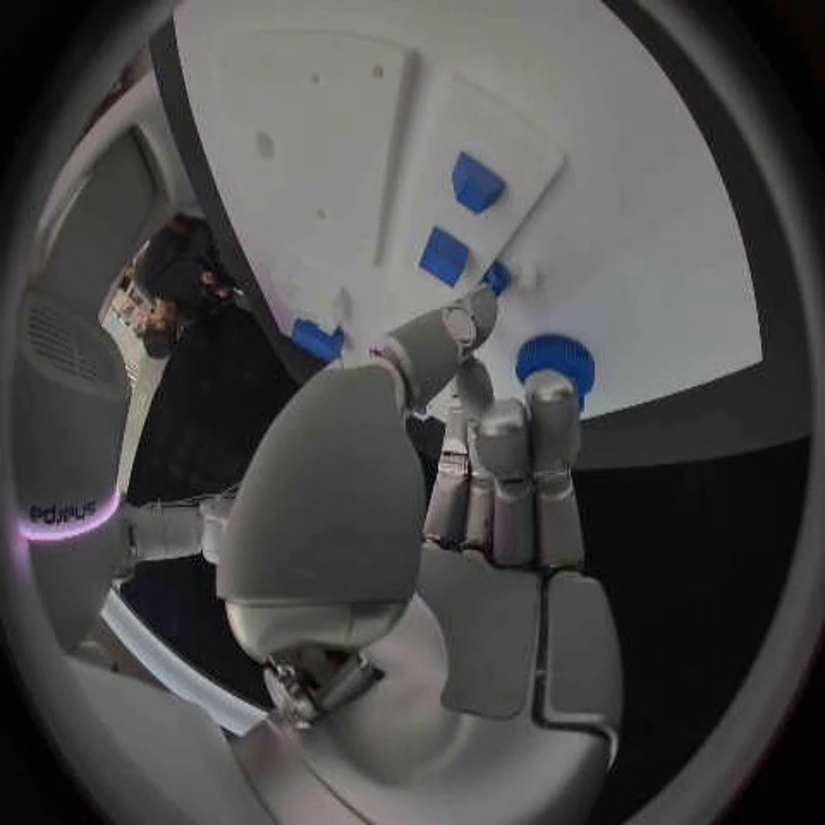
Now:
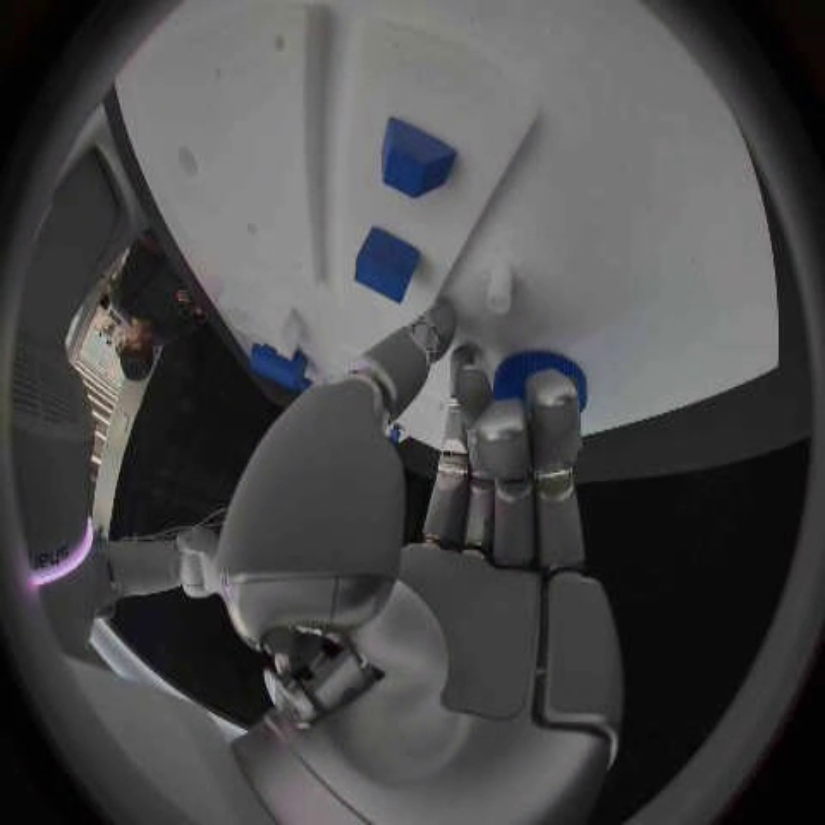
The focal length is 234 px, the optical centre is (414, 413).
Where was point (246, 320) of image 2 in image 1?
[295, 295]
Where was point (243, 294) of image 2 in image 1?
[296, 272]
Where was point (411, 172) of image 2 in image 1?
[476, 195]
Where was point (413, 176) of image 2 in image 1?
[477, 198]
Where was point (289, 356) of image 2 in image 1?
[330, 332]
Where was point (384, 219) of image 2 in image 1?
[444, 222]
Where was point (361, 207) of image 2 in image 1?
[427, 210]
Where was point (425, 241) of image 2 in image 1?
[474, 242]
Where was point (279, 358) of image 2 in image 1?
[319, 333]
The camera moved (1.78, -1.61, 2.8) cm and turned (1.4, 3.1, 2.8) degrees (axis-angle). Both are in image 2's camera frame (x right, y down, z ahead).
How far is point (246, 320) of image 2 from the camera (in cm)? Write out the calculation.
Same point in image 1: (295, 295)
Lens distortion: too large to triangulate
Estimated depth ≈ 17.8 cm
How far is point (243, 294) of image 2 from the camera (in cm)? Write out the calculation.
Same point in image 1: (296, 272)
Lens distortion: too large to triangulate
Estimated depth ≈ 15.5 cm
